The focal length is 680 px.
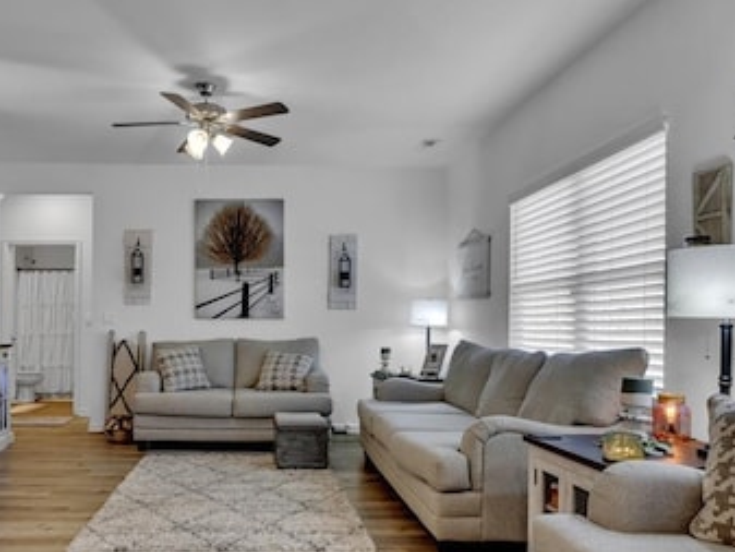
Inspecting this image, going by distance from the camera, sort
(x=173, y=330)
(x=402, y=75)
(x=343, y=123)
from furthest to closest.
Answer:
(x=173, y=330) > (x=343, y=123) > (x=402, y=75)

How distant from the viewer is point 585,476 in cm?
244

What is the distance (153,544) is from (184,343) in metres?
3.33

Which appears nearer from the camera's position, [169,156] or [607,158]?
[607,158]

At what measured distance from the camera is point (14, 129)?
210 inches

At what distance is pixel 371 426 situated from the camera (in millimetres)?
4760

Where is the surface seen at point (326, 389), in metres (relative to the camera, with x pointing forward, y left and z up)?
(5.99, 0.38, -1.01)

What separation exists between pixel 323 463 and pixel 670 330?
102 inches

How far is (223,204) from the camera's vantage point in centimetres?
677

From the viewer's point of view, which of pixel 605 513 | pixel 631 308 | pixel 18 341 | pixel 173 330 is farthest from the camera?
pixel 18 341

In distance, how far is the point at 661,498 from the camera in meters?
2.09

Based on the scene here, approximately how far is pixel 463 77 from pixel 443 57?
391 millimetres

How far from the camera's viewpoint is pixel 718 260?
2.42 meters

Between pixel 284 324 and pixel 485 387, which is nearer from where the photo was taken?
pixel 485 387

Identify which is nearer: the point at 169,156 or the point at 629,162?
the point at 629,162

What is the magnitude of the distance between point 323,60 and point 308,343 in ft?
10.0

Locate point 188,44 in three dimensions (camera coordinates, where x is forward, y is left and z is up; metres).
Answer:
(3.85, 1.03, 1.30)

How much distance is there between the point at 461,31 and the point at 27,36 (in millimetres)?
2367

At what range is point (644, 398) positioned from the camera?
2.95m

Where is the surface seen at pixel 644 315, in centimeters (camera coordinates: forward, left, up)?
(365, -135, -21)

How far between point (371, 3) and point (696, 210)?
1.76 meters

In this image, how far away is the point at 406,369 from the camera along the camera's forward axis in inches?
270

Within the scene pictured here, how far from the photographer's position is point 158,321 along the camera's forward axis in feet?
21.6
